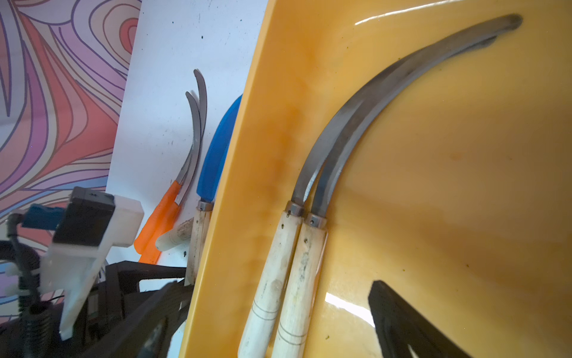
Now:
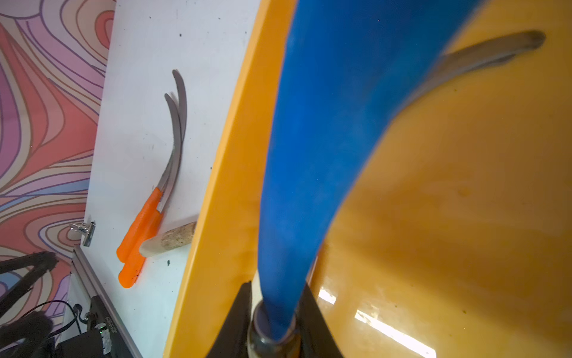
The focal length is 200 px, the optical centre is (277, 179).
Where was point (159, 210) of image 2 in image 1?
[177, 202]
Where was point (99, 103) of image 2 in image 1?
[119, 105]
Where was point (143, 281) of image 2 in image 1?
hidden
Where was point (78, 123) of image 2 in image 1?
[99, 123]
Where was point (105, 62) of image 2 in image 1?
[128, 66]
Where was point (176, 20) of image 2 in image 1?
[197, 24]
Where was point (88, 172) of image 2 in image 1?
[106, 169]
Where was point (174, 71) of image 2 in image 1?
[195, 70]
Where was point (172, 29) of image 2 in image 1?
[194, 32]
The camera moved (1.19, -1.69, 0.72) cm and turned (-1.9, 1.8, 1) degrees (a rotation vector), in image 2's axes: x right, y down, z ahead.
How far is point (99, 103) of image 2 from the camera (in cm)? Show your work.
In image 1: (119, 105)
Lens distortion: small, but non-square pixels can throw off triangulation
Depth ≈ 51.9 cm
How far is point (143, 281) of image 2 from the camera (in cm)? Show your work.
In image 1: hidden, so can't triangulate
Depth ≈ 32.0 cm
